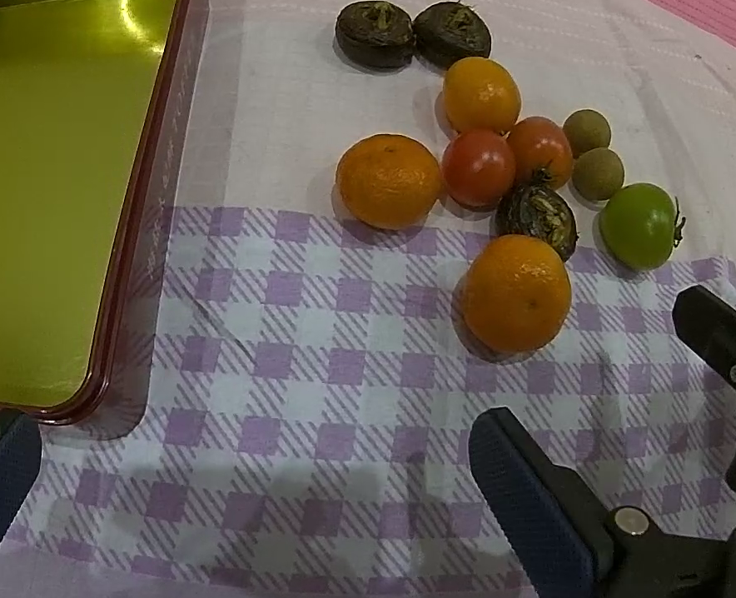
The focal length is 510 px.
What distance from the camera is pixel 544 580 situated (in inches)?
3.12

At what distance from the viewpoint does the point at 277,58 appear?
0.225m

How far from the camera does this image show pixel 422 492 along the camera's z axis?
0.167 metres

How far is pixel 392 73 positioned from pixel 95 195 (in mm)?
149

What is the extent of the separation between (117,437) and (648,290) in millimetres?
228

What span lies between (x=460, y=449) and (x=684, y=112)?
0.252 meters

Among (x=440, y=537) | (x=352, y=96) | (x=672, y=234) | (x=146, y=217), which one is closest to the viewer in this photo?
(x=146, y=217)

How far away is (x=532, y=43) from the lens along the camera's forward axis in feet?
0.856

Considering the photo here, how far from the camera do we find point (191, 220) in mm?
187

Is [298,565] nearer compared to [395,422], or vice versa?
[298,565]

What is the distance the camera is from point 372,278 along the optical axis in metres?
0.191

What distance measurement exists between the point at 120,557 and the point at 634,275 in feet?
0.773

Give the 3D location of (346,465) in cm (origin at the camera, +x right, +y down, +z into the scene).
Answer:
(-0.6, 5.5, 16.6)

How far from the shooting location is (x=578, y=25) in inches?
10.90

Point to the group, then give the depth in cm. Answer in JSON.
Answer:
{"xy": [517, 294], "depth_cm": 16.7}

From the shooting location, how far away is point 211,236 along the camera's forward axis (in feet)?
0.610

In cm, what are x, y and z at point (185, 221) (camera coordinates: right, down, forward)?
(-7.0, -2.9, 18.6)

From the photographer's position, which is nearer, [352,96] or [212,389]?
[212,389]
